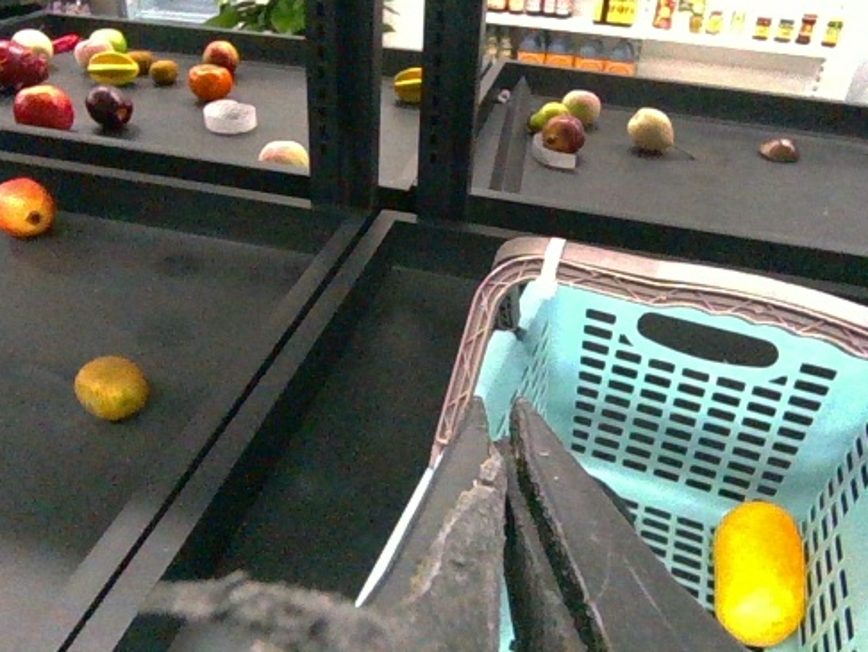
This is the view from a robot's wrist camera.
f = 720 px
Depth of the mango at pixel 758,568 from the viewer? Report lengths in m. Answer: 0.509 m
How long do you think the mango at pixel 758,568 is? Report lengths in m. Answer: 0.109 m
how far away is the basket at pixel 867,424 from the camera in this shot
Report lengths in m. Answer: 0.514 m
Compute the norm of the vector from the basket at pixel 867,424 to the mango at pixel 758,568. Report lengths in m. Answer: 0.131 m
